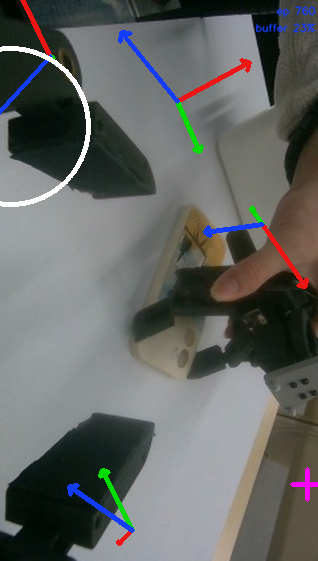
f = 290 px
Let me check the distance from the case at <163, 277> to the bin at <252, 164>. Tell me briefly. I get 18.9 centimetres.
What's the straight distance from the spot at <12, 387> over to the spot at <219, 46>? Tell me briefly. Somewhere around 44.5 centimetres.
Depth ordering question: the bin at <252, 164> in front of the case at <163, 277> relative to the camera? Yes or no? No.
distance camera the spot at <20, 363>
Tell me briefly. Estimated at 17.8 centimetres.
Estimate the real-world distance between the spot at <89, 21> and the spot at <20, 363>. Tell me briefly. Close to 27.7 centimetres.
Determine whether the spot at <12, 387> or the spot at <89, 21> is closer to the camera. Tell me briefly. Looks like the spot at <12, 387>.
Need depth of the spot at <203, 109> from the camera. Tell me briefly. Estimated at 33.7 centimetres.
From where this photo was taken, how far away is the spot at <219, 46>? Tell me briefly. That's 36.7 centimetres.
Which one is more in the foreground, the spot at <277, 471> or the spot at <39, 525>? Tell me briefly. The spot at <39, 525> is closest.
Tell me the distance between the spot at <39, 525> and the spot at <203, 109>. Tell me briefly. approx 38.2 centimetres
